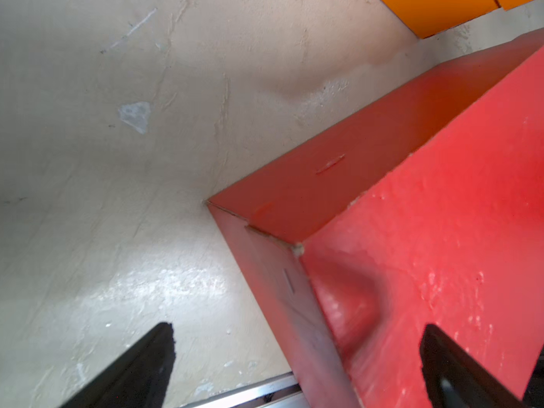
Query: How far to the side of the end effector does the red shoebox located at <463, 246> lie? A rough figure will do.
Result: 0.09 m to the right.
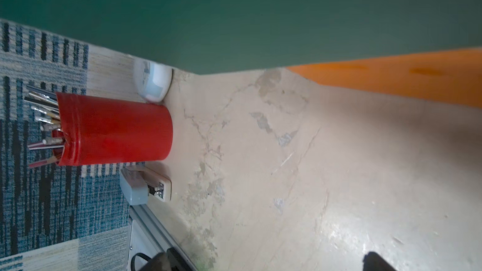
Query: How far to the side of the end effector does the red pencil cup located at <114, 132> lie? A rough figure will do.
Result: 0.25 m to the left.
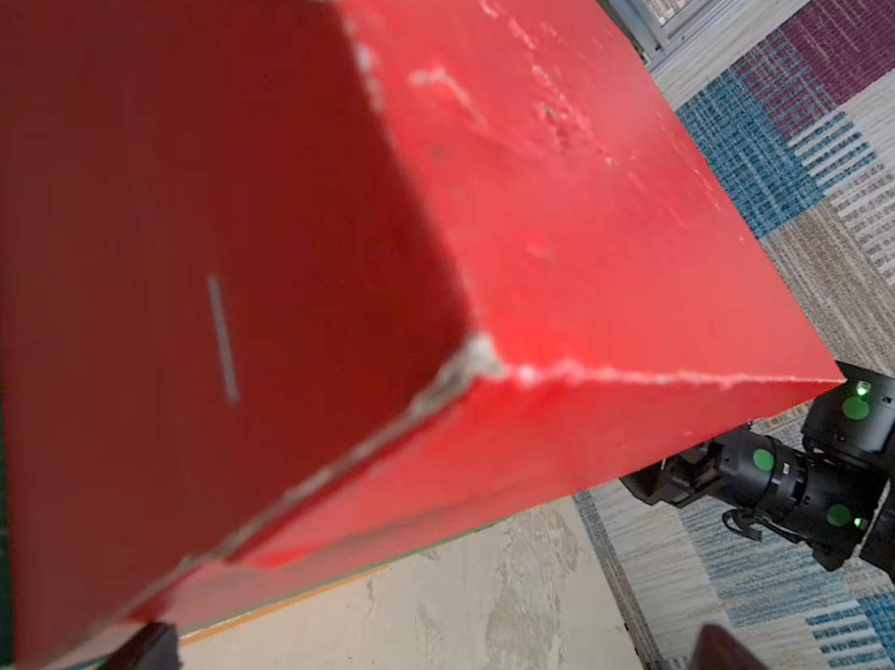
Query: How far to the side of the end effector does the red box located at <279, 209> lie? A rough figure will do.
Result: 0.02 m to the left.
